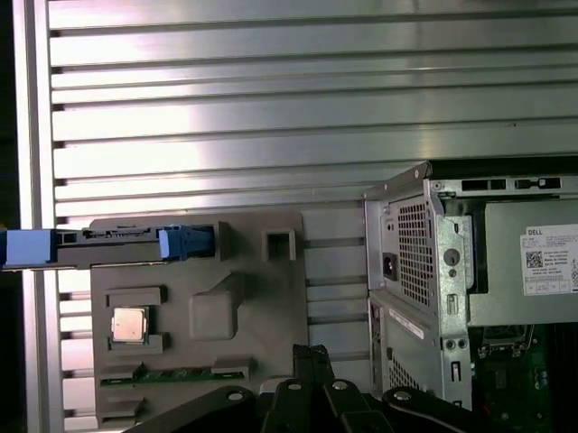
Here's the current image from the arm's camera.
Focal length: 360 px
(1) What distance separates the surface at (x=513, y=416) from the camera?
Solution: approximately 35.4 cm
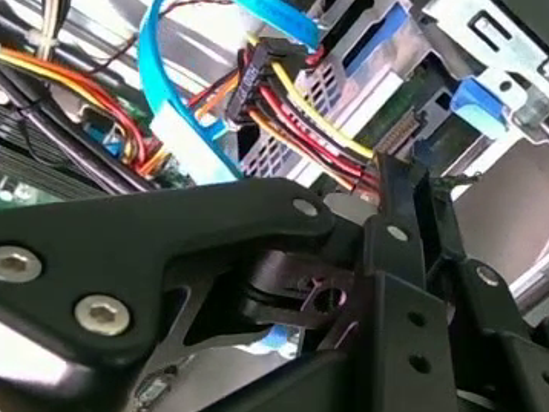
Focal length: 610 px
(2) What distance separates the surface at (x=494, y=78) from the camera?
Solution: approximately 16.0 cm
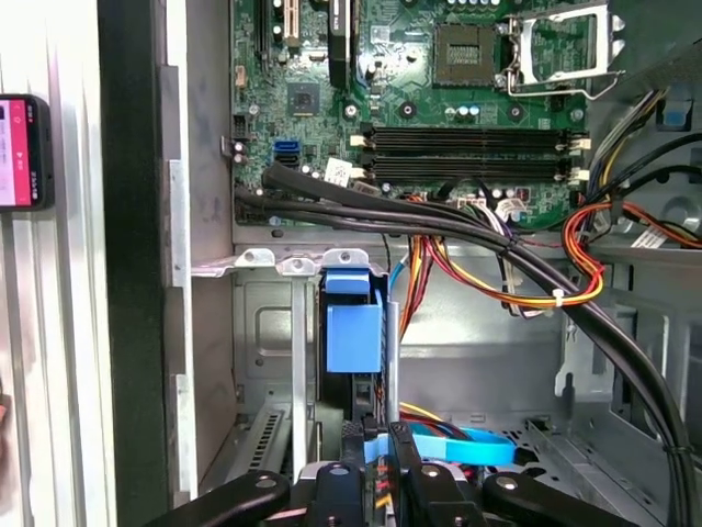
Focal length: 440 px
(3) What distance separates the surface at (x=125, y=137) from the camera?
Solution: approximately 14.4 cm
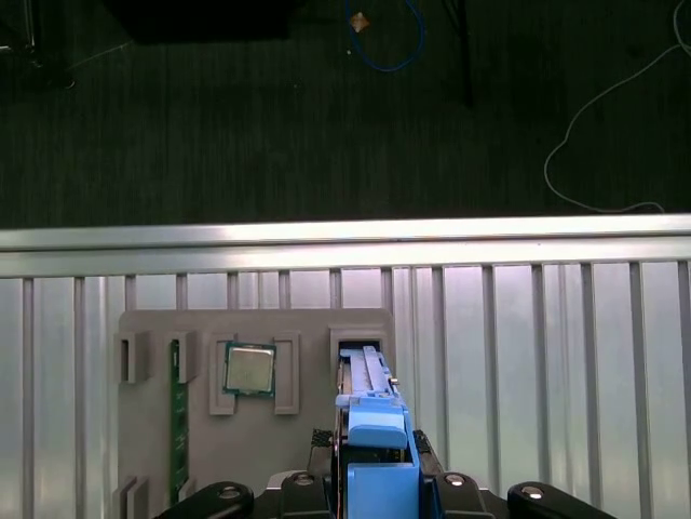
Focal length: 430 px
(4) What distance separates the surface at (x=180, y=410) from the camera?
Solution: approximately 30.4 cm
